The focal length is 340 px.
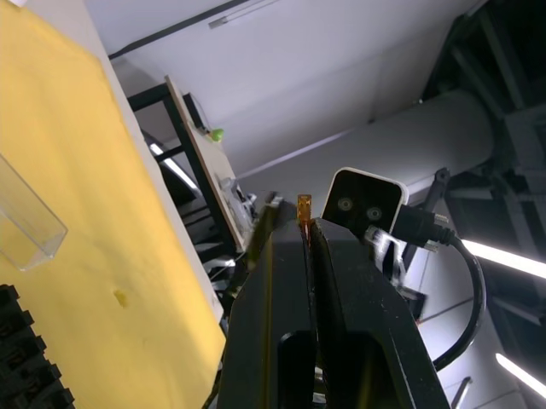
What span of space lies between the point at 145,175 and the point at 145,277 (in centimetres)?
24.4

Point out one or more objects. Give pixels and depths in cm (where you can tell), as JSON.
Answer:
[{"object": "fuse box", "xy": [21, 358], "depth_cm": 15.6}, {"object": "clear cover", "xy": [26, 226]}, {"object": "small orange fuse", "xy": [304, 207], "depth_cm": 10.4}]

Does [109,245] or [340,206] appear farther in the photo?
[109,245]

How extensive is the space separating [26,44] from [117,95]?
27.7 centimetres

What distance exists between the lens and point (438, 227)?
17.6 centimetres

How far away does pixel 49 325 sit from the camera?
8.54 inches

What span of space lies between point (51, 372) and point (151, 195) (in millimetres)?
432

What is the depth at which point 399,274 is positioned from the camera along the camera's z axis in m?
0.19

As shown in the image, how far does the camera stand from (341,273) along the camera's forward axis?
2.72 inches

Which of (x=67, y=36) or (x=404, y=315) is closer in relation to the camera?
(x=404, y=315)

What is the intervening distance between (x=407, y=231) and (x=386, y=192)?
24 mm

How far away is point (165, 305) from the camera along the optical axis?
0.43 metres

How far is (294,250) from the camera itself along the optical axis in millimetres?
75

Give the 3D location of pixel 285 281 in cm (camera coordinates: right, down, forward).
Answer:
(0.3, 1.5, 6.7)

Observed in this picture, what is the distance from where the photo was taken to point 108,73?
2.158 feet

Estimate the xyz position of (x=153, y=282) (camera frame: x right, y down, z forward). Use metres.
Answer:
(-0.147, 0.098, 0.425)

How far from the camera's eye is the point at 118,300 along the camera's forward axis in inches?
12.50

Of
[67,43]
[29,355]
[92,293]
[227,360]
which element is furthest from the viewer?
[67,43]
